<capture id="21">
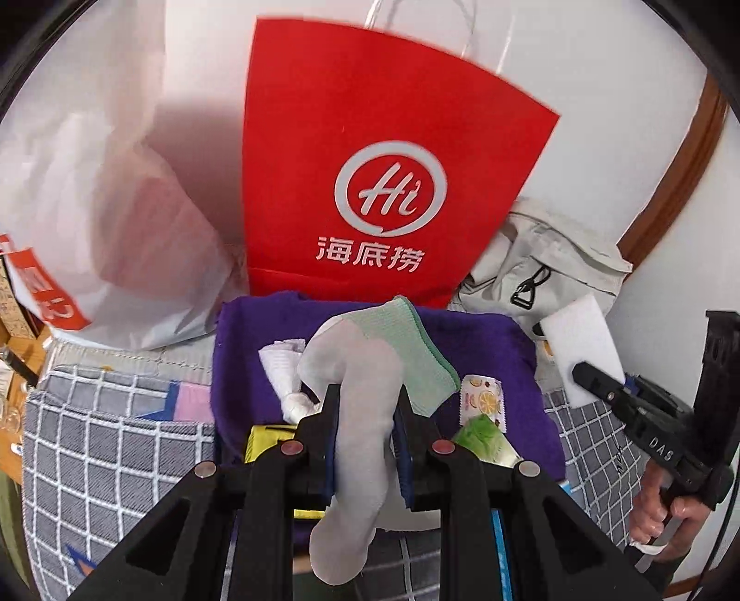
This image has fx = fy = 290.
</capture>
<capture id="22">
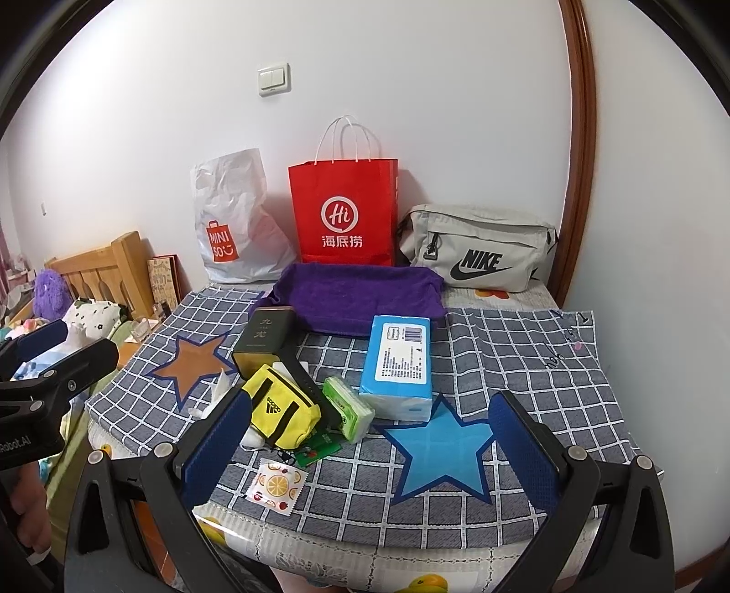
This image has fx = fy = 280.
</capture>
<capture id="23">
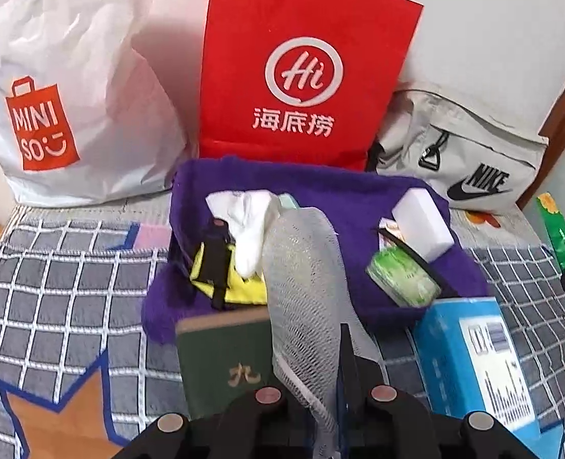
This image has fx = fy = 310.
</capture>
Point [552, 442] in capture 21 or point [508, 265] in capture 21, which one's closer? Point [552, 442] in capture 21 is nearer the lens.
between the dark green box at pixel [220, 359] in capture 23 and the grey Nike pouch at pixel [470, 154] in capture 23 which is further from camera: Looks like the grey Nike pouch.
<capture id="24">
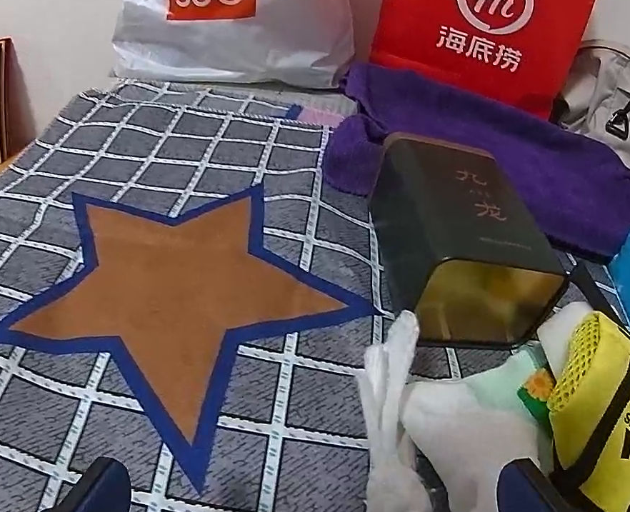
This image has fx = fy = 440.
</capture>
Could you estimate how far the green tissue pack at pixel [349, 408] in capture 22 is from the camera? It's 312 millimeters away.
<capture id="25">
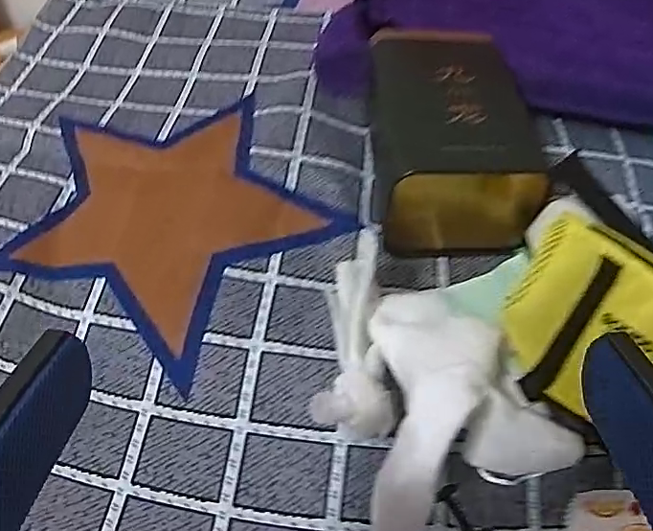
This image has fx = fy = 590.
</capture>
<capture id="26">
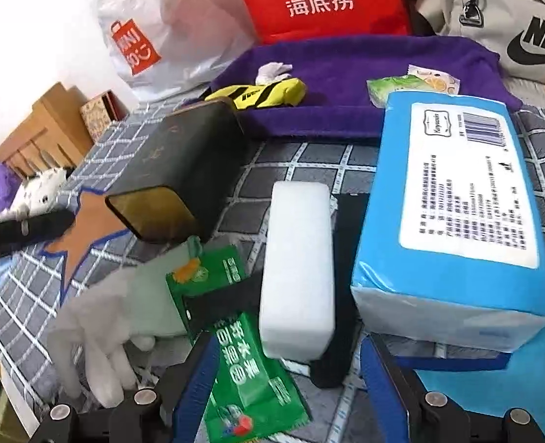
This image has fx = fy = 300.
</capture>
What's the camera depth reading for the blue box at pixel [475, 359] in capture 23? About 215 millimeters.
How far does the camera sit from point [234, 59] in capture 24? Its depth is about 402 millimeters.
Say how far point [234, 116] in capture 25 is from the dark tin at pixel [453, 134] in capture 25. Around 153 millimeters, point to point.
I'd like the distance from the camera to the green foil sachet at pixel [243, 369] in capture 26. Roughly 152 millimeters from the viewpoint.
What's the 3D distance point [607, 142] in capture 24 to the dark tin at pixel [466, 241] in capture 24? Somewhere around 428 millimeters.
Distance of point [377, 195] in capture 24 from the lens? It's about 282 millimeters away.
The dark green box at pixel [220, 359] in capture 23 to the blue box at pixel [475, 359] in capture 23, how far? My estimate is 209 millimeters.
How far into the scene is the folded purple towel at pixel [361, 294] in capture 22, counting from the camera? Depth: 610 millimeters.
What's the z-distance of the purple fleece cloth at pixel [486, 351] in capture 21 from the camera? The depth is 325 millimeters.
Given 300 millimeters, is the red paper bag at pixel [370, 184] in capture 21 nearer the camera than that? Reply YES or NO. YES.
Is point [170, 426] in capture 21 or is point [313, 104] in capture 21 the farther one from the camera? Point [170, 426] in capture 21 is further.
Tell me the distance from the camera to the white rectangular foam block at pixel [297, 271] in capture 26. About 126 millimeters from the camera.
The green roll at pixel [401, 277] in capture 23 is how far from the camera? Looks like 302 millimeters.
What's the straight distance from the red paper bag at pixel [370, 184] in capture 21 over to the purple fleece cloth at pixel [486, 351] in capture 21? They're about 239 millimeters apart.
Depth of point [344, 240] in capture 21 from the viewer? 235 millimeters from the camera.
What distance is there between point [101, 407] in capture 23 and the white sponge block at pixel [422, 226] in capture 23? That's roughly 377 millimeters.
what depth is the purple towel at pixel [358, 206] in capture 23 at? 410 millimeters or so.
